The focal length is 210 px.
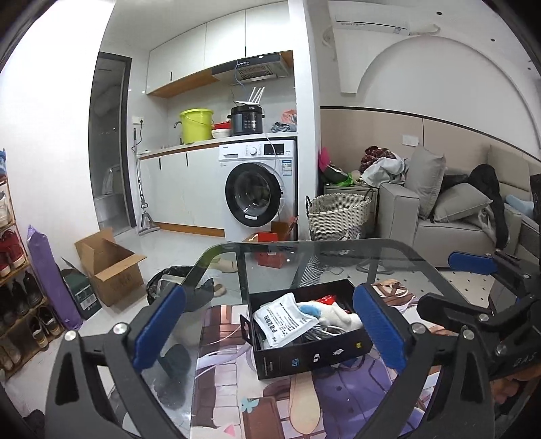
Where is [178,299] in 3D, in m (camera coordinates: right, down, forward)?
(-0.047, 0.039, 0.096)

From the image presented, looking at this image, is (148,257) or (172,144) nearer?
(148,257)

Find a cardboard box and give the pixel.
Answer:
[110, 267]

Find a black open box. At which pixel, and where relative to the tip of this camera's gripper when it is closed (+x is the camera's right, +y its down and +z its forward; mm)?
(313, 355), offset (56, 128, 88)

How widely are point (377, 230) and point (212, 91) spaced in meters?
2.216

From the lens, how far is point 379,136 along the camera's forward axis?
160.5 centimetres

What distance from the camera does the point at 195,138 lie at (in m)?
1.665

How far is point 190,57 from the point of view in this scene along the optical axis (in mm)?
1507

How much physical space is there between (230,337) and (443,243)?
1.399 metres

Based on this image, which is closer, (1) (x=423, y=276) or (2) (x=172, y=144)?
(1) (x=423, y=276)

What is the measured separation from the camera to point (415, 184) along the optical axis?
1169mm

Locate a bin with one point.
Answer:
(169,280)

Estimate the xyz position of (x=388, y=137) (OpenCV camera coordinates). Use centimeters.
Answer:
(111.7, -82.1, 158.1)

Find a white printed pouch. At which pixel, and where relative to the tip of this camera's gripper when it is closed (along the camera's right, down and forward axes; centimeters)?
(282, 319), offset (1.9, 9.3, 12.9)

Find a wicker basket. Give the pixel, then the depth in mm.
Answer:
(338,214), 1164 mm

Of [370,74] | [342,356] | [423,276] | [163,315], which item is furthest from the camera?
[370,74]

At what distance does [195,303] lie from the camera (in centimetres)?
40.3

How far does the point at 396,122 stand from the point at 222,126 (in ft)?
5.326

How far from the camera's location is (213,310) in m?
0.363

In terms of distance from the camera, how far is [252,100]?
1.516m

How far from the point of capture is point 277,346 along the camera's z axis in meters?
0.223

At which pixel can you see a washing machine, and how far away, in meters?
[259,192], 1.579 meters

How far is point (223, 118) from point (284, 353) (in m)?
2.309
